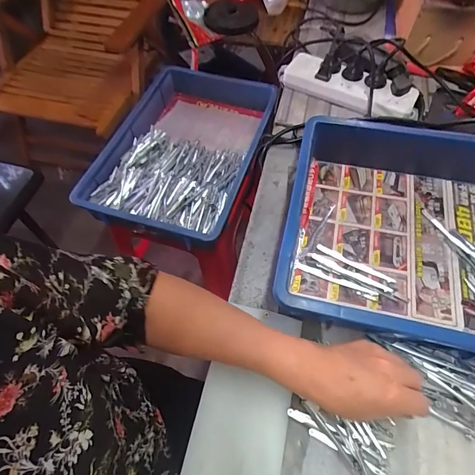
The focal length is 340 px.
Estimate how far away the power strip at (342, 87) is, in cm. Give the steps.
Edge pixels: (283, 71), (414, 113)
Physical size: about 24.8 cm
Size in pixels = sqrt((414 - 283)^2 + (113 - 71)^2) = 138 px
Distance from the camera = focal length * physical size / size in pixels = 340 * 24.8 / 138 = 61.1 cm
